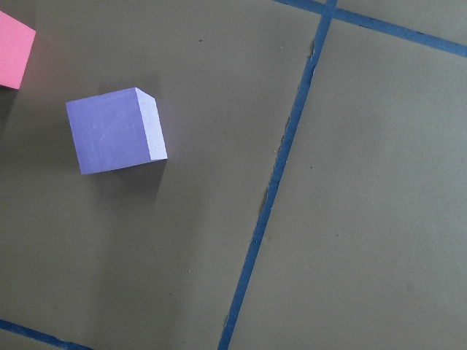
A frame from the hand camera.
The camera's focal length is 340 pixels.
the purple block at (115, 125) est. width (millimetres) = 75
